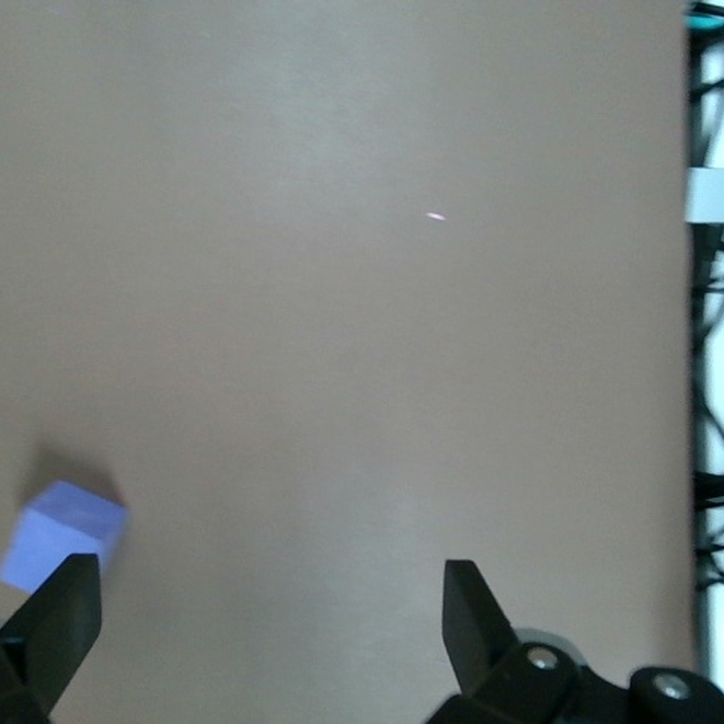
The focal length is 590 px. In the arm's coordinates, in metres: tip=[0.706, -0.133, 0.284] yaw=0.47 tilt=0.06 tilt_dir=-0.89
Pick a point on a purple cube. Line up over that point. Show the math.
Purple cube: at (59, 536)
Going straight down, the gripper lands at: (291, 395)
Gap right in the picture ≈ -0.163 m
Gap up in the picture ≈ -0.088 m
Picture right, in the arm's axes = (cos(yaw), sin(yaw)) = (cos(0.47), sin(0.47)) = (0.892, 0.453)
Picture up, in the arm's axes = (-sin(yaw), cos(yaw)) = (-0.453, 0.892)
Move = gap right · picture right + gap up · picture up = -0.163 · (0.892, 0.453) + (-0.088) · (-0.453, 0.892) = (-0.106, -0.152) m
Goal = tip + move = (0.706, -0.133) + (-0.106, -0.152) = (0.600, -0.285) m
Length of the move = √((-0.106)² + (-0.152)²) = 0.185 m
Already lined up (within 0.02 m)? 0.185 ≥ 0.02, so no
